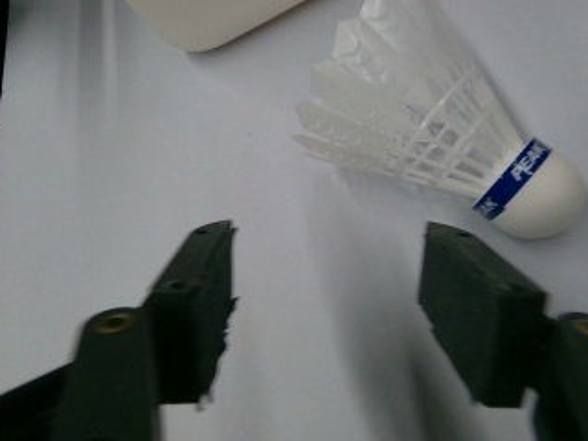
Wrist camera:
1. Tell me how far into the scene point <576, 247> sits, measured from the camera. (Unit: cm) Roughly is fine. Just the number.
12
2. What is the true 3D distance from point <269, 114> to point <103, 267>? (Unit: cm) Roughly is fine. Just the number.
10
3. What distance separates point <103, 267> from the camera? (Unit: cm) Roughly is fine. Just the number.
18
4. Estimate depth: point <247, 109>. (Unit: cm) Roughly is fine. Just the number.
19
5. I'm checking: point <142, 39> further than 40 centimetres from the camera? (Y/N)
N.
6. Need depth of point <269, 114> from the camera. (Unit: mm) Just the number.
181
